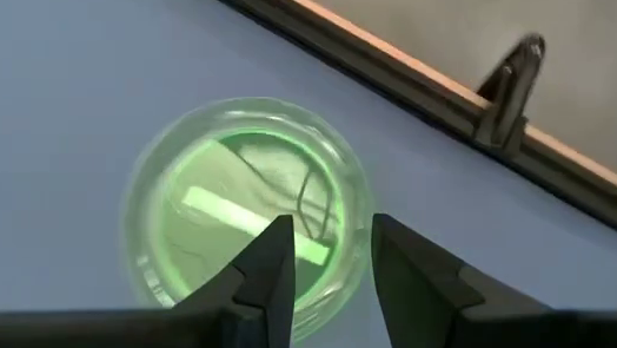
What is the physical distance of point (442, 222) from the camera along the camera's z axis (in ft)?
0.793

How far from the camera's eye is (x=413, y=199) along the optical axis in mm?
246

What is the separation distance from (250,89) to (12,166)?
18.0cm

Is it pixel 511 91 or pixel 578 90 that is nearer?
pixel 511 91

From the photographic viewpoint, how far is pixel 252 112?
26.4 cm

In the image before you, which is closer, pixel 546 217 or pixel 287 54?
pixel 546 217

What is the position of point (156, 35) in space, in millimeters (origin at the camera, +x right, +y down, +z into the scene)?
(-115, -104, 283)

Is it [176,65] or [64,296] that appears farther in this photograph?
[176,65]

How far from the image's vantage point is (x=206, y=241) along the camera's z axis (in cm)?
24.4

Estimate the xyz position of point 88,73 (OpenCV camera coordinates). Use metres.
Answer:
(-0.164, -0.075, 0.278)

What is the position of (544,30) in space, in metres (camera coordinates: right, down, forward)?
(0.165, -0.100, 0.270)

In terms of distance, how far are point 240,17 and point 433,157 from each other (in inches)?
6.81

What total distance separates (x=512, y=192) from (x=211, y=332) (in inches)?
9.89

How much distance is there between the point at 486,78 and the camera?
0.263 meters

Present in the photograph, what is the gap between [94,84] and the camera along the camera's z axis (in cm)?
27.5

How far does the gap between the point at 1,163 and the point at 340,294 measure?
0.256m

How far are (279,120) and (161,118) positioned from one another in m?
0.085

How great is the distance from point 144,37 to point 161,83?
0.042 meters

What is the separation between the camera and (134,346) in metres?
0.033

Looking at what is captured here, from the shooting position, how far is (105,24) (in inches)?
11.31

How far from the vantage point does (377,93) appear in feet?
0.867
